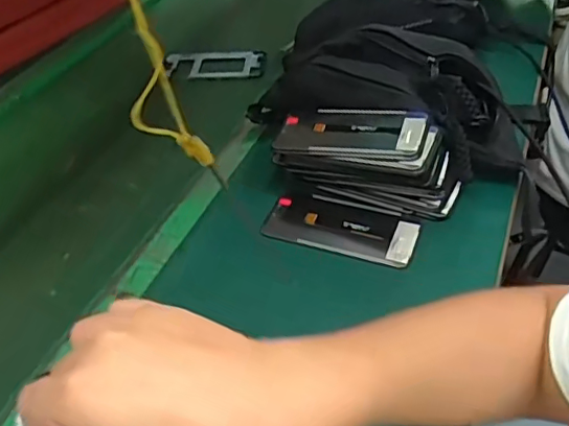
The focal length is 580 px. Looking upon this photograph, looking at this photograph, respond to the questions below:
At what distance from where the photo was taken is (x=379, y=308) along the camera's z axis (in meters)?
0.576

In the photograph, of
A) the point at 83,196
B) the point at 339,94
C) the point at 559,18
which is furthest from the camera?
the point at 559,18

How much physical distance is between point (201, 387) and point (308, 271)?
0.330 meters

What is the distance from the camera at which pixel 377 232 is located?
594 millimetres

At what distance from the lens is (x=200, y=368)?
25.8 cm

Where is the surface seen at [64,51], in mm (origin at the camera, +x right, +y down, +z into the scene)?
(-308, -226, 822)

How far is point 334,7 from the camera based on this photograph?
0.819 meters

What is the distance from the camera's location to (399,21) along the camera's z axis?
31.62 inches

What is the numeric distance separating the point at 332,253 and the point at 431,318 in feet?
0.761

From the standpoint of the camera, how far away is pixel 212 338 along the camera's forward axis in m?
0.279

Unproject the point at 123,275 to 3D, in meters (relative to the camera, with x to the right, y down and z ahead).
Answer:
(-0.160, 0.062, 0.586)

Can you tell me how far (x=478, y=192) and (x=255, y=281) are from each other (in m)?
0.253

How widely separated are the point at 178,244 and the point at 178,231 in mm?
20

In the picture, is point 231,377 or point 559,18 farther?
point 559,18

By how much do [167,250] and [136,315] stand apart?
1.041 ft

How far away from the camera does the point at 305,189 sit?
2.133 ft

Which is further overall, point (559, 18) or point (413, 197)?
point (559, 18)

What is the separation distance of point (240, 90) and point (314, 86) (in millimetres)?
237

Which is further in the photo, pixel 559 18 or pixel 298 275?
pixel 559 18

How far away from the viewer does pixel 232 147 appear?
28.53 inches

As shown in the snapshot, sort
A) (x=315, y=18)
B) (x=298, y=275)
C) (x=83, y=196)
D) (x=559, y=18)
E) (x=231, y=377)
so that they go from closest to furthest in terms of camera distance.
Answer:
(x=231, y=377)
(x=298, y=275)
(x=83, y=196)
(x=315, y=18)
(x=559, y=18)

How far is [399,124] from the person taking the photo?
1.997ft

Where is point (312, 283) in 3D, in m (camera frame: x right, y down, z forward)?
(0.027, 0.070, 0.576)
